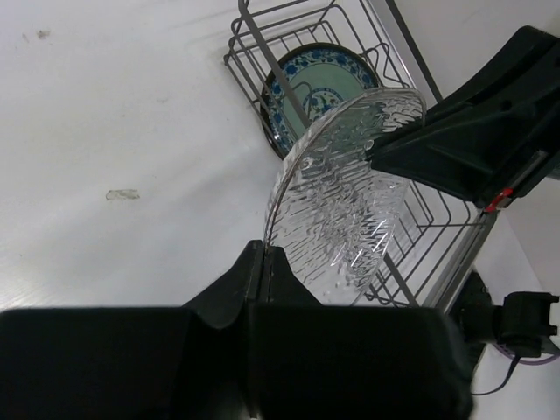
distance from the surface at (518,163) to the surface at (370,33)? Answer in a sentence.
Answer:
Measured in 3D, the distance from the surface at (518,163) to the surface at (370,33) is 0.490 m.
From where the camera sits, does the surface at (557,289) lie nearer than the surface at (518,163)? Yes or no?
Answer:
No.
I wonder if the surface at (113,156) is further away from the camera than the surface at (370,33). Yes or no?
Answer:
No.
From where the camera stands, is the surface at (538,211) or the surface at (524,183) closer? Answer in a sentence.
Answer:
Of the surface at (538,211) and the surface at (524,183), the lower depth value goes to the surface at (524,183).
